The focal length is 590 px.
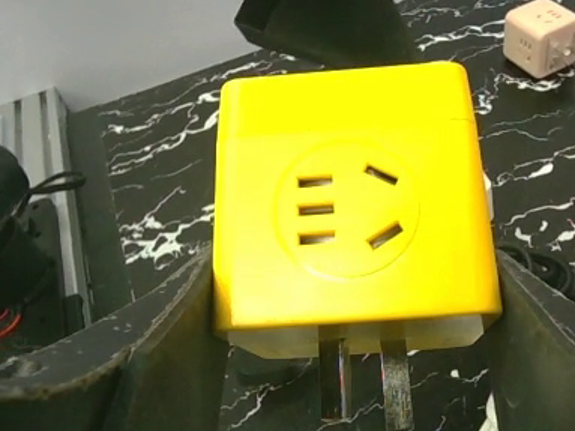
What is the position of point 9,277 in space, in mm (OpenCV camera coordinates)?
(-210, 46, 482)

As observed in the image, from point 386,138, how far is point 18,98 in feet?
2.376

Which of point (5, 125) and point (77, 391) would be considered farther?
point (5, 125)

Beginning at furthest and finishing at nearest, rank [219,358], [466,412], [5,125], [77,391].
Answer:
[5,125]
[466,412]
[219,358]
[77,391]

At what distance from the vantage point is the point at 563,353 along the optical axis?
8.1 cm

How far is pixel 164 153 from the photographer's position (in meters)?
0.622

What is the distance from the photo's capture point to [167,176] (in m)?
0.597

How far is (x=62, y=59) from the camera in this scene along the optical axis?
73.1cm

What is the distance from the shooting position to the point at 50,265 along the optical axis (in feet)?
1.707

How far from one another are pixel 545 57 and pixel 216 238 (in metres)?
0.534

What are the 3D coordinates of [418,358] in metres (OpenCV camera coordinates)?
(0.092, 0.100, 0.409)

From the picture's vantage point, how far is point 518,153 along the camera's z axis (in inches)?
20.27

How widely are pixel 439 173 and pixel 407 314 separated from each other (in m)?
0.030

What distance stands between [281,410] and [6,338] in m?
0.231

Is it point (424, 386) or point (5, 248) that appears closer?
point (424, 386)

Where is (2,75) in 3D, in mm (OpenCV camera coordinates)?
(-331, -164, 725)

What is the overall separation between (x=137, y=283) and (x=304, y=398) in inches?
7.26

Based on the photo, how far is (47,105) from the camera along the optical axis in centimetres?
72.9

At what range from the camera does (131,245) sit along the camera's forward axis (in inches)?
21.46

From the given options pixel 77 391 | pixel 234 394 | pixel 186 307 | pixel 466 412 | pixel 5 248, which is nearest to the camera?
pixel 77 391

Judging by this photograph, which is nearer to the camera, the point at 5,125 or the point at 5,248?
the point at 5,248

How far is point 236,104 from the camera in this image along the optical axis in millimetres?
135

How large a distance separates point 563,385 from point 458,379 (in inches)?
13.02
